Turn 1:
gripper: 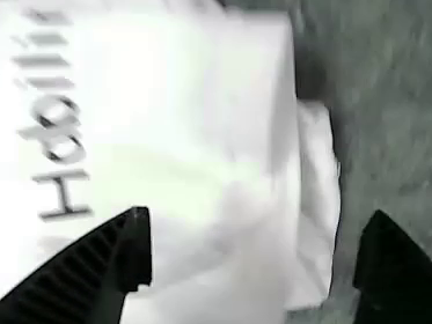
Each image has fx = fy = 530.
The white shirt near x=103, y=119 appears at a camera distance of 19 centimeters.
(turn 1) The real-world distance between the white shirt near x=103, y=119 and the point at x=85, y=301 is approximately 10 centimeters.
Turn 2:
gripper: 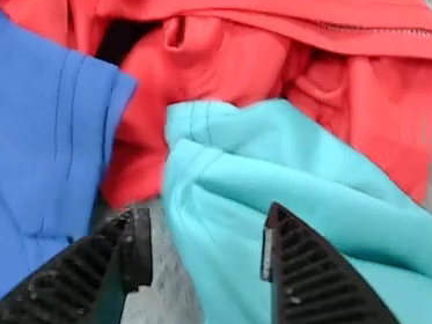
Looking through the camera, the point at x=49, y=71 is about 20 centimeters away.
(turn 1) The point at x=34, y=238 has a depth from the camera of 20 centimeters.
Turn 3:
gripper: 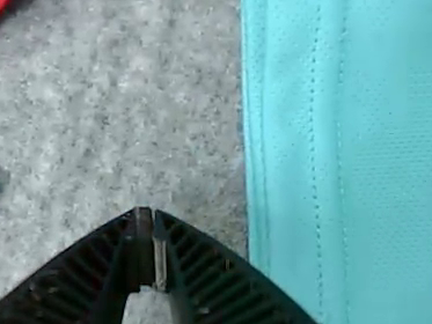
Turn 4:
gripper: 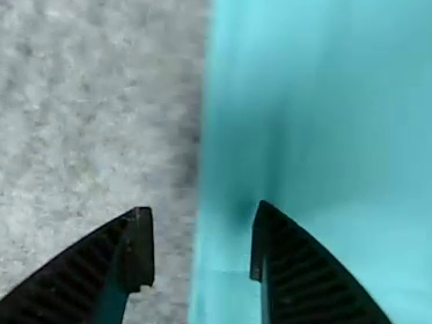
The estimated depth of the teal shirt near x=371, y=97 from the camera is 12 centimeters.
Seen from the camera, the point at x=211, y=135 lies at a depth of 13 centimeters.
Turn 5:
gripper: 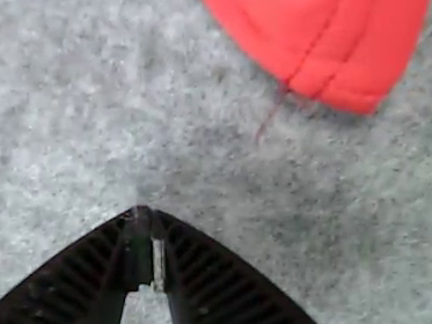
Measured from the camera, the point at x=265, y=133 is 12 centimeters away.
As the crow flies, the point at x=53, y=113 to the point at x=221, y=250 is 5 centimeters.
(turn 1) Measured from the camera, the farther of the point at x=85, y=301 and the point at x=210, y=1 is the point at x=210, y=1.
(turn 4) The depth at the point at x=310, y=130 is 12 centimeters.
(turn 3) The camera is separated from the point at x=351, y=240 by 14 centimeters.
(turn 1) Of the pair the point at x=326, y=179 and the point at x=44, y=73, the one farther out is the point at x=326, y=179.
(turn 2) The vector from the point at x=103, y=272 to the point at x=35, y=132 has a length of 11 centimeters.
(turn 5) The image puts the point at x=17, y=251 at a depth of 12 centimeters.
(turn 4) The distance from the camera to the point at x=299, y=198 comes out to 13 centimeters.
